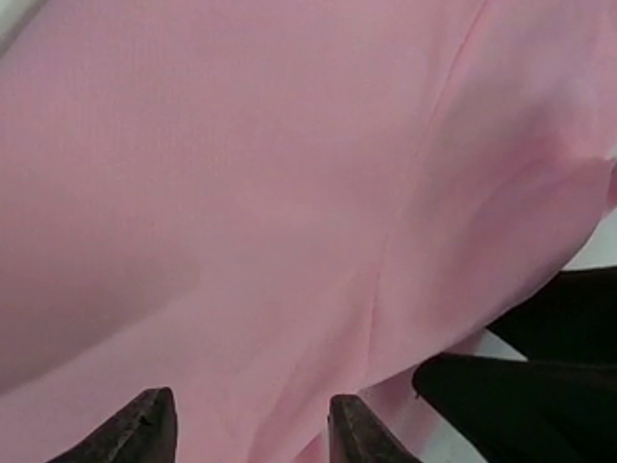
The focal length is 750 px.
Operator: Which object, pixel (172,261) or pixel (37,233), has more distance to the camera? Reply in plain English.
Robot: That's pixel (172,261).
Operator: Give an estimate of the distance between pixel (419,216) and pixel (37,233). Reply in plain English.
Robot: roughly 12.9 cm
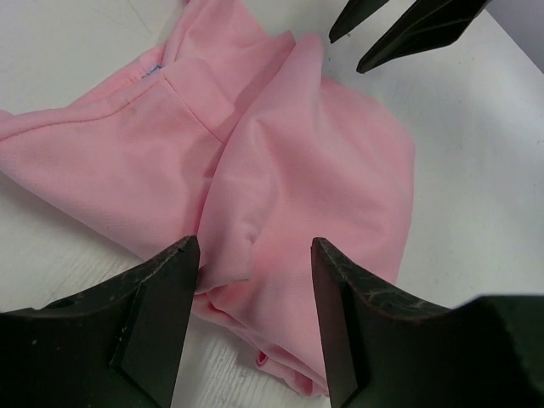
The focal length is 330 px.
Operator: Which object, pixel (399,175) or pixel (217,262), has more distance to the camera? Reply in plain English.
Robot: That's pixel (399,175).
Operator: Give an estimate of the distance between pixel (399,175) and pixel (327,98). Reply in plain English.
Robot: roughly 7.5 cm
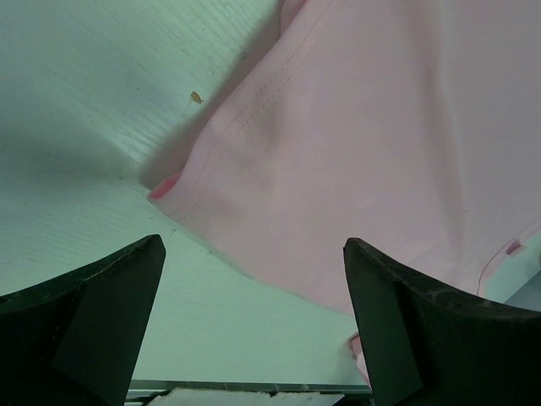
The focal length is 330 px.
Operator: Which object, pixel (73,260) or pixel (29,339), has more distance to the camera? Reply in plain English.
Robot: That's pixel (73,260).
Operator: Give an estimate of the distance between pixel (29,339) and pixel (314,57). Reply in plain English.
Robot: roughly 16.5 cm
